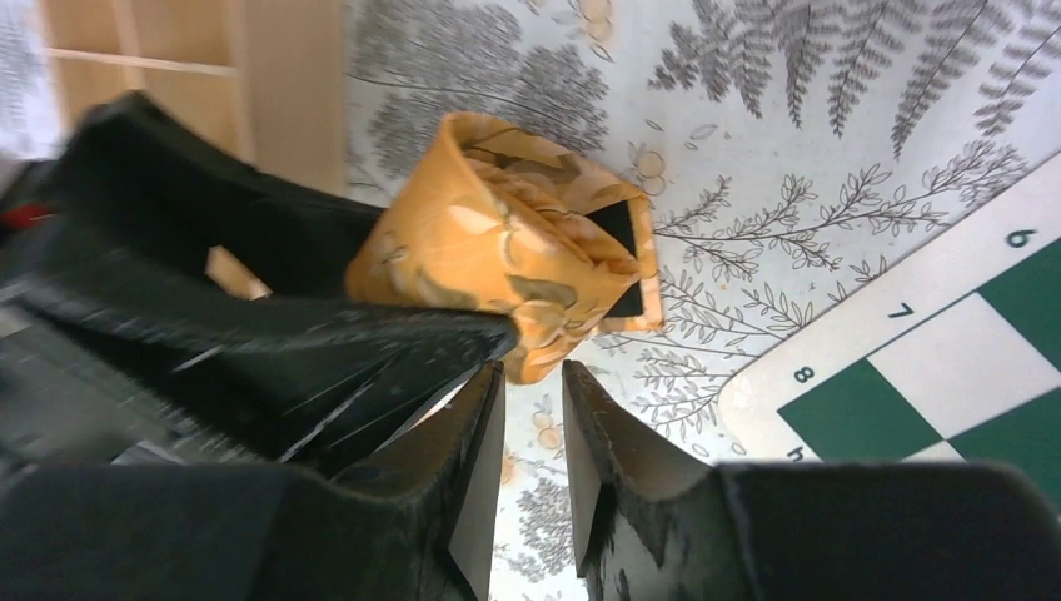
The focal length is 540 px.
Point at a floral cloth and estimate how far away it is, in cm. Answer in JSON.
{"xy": [488, 243], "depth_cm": 15.6}
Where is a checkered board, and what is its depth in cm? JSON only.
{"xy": [915, 378], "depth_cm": 17.9}
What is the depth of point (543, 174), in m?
0.189
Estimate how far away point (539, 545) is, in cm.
28.5
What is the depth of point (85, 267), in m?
0.111
